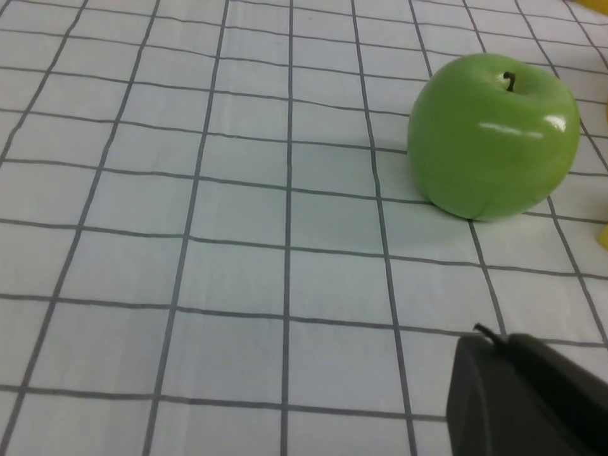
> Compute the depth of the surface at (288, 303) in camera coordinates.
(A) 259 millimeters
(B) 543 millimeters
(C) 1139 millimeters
A
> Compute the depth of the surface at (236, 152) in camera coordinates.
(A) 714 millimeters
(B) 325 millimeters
B
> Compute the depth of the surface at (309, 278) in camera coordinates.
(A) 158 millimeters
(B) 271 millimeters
B
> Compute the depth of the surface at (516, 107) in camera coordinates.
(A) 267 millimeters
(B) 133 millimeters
A
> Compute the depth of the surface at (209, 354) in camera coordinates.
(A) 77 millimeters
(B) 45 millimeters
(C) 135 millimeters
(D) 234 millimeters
D
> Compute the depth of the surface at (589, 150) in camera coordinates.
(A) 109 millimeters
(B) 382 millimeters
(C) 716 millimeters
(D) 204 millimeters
B
